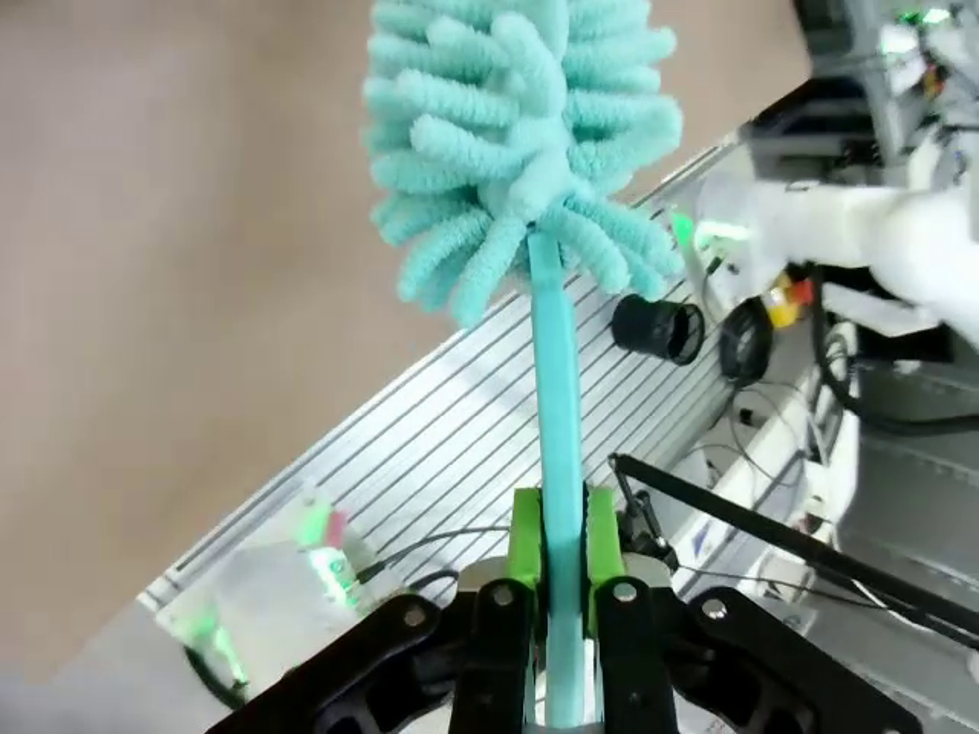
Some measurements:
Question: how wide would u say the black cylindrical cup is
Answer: 71 mm

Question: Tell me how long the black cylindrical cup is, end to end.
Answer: 126 mm

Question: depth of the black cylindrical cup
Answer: 724 mm

